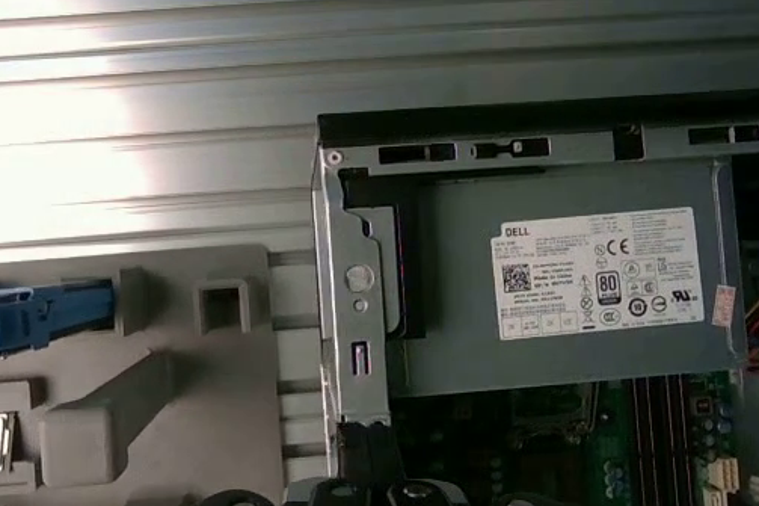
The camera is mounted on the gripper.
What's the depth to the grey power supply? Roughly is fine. Approximately 22 centimetres
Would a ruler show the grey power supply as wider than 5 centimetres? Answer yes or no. Yes
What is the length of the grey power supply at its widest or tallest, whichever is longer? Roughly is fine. Approximately 12 centimetres
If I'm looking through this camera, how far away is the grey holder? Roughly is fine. Approximately 36 centimetres
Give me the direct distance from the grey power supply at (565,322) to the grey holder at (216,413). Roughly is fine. Approximately 23 centimetres
